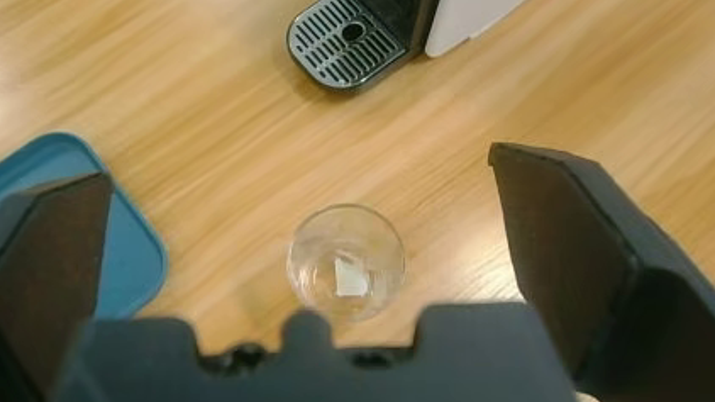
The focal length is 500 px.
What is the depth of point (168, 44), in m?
0.447
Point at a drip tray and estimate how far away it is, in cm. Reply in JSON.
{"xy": [338, 41], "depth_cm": 41.2}
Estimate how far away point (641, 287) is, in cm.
7.3
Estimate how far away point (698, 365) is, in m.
0.067
